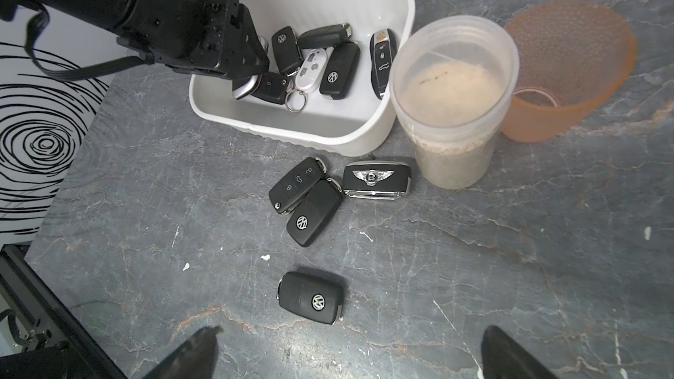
What's the along-axis gap between the gripper tips and the Bentley key at column 376, row 180?
16.5 cm.
Looking down the gripper's axis, how far ahead of the tips is the black VW key at column 312, row 297?
11.4 cm.
Q: lateral offset of the Bentley key at column 376, row 180 from the end effector's fingertips.
Right 2.3 cm.
